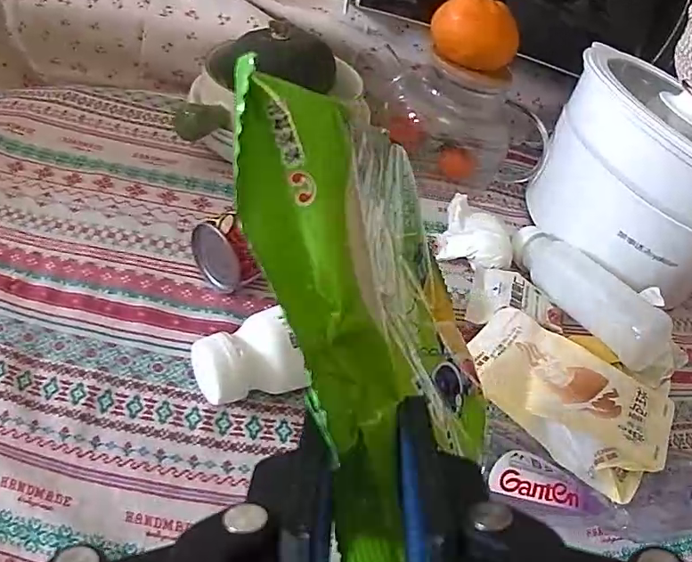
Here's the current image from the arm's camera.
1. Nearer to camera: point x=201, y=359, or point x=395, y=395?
point x=395, y=395
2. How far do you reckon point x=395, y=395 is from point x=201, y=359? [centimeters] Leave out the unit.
20.4
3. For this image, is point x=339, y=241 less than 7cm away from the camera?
nope
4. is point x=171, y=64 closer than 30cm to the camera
nope
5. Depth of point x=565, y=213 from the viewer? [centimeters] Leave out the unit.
47.1
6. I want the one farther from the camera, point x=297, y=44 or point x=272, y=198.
point x=297, y=44
